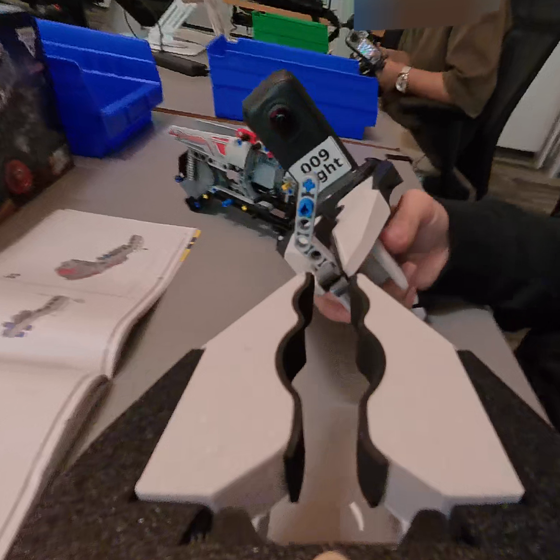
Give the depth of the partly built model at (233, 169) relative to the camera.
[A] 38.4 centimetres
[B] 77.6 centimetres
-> [A]
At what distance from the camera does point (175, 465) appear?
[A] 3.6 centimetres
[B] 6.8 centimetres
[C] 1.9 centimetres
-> [B]
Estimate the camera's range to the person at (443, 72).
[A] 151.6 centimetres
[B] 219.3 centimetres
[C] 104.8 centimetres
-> [C]
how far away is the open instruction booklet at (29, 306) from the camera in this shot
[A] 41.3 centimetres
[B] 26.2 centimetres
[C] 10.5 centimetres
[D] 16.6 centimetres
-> [B]
